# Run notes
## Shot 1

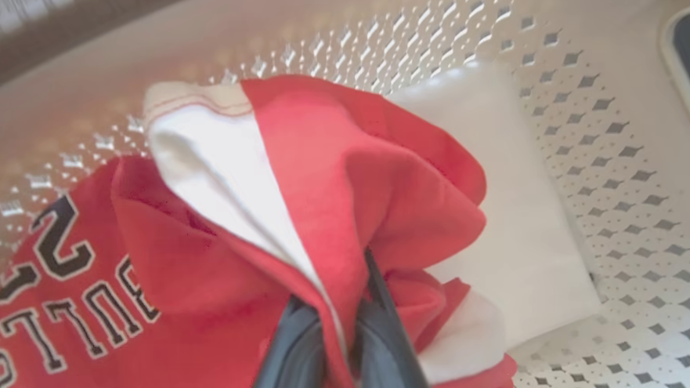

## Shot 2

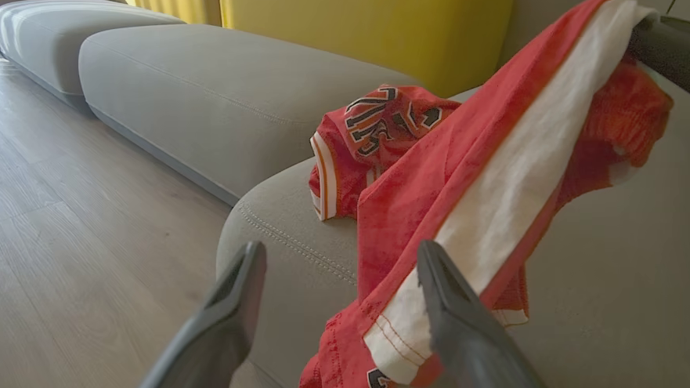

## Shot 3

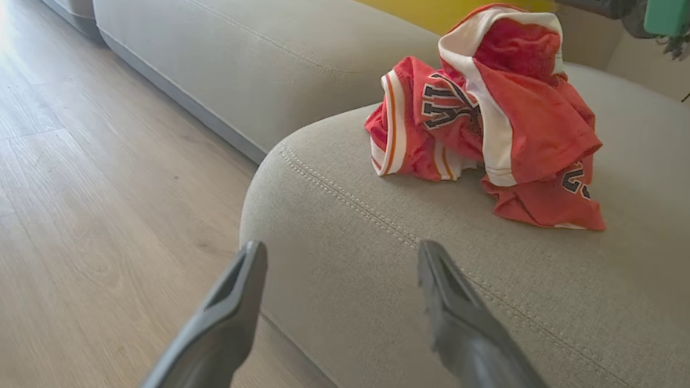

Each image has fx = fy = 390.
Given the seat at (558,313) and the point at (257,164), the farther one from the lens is the point at (257,164).
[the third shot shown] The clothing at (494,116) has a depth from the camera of 328 mm.
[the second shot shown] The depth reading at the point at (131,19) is 1513 mm.
